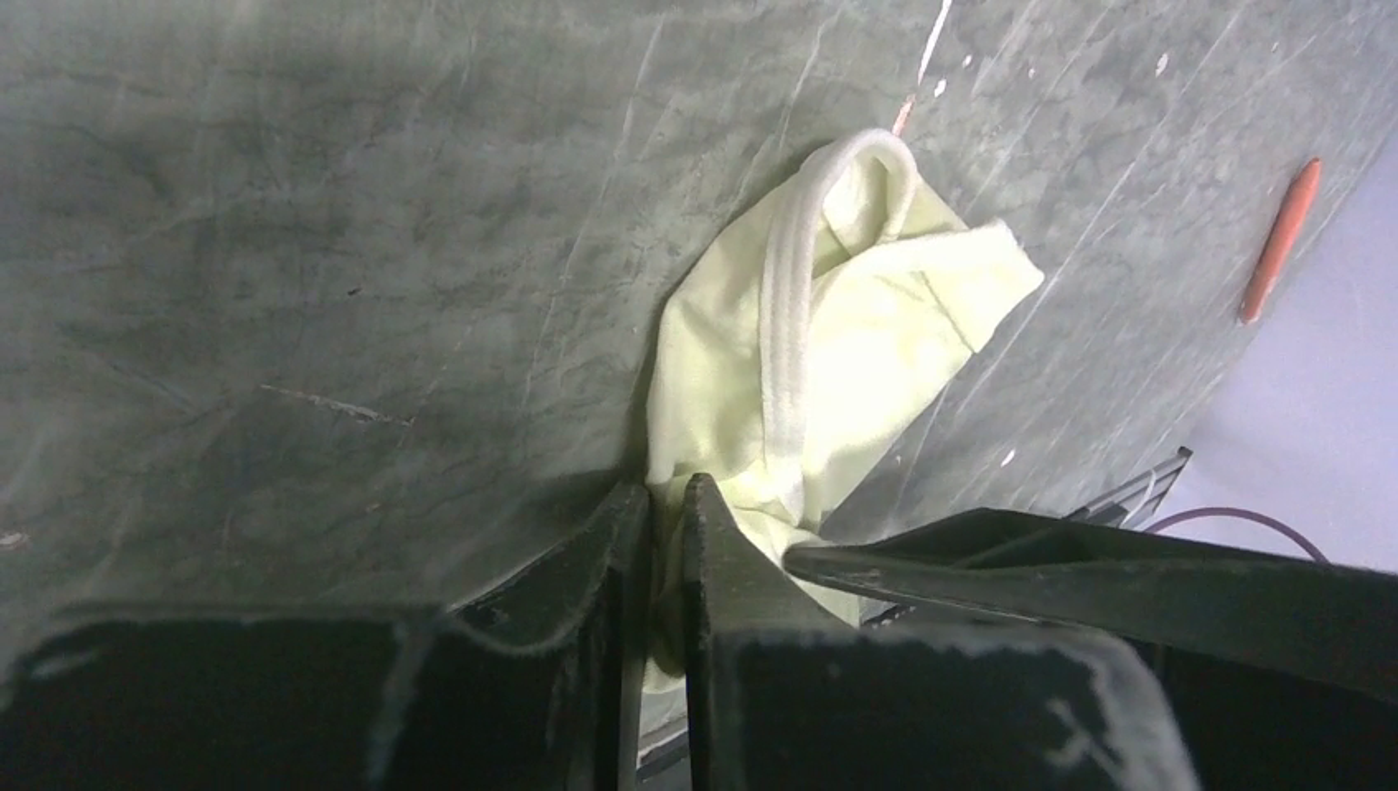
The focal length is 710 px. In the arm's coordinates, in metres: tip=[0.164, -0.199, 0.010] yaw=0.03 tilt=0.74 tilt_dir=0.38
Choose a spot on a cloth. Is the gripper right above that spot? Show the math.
Cloth: pixel (846, 295)
Where the gripper would land: (652, 469)
Error right in the image ≈ 0.041 m
Error up in the image ≈ 0.034 m
Image right, in the arm's axes = (cos(yaw), sin(yaw)) = (cos(0.03), sin(0.03)) = (1.000, 0.030)
Image up, in the arm's axes = (-sin(yaw), cos(yaw)) = (-0.030, 1.000)
Move = error right * image right + error up * image up = 0.041 * (1.000, 0.030) + 0.034 * (-0.030, 1.000) = (0.040, 0.035) m
Goal = tip + move = (0.164, -0.199) + (0.040, 0.035) = (0.204, -0.164) m
Length of the move = sqrt(0.040^2 + 0.035^2) = 0.053 m
Lined up (within 0.02 m)? 0.053 >= 0.02, so no
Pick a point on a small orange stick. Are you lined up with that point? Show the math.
Small orange stick: pixel (1303, 188)
Where the gripper would land: (652, 469)
Error right in the image ≈ 0.431 m
Error up in the image ≈ -0.034 m, ignoring height (the point only appears above the landing spot because of the viewpoint)
Image right, in the arm's axes = (cos(yaw), sin(yaw)) = (cos(0.03), sin(0.03)) = (1.000, 0.030)
Image up, in the arm's axes = (-sin(yaw), cos(yaw)) = (-0.030, 1.000)
Move = error right * image right + error up * image up = 0.431 * (1.000, 0.030) + (-0.034) * (-0.030, 1.000) = (0.432, -0.021) m
Goal = tip + move = (0.164, -0.199) + (0.432, -0.021) = (0.596, -0.220) m
Length of the move = sqrt(0.432^2 + (-0.021)^2) = 0.433 m
Lined up (within 0.02 m)? 0.433 >= 0.02, so no
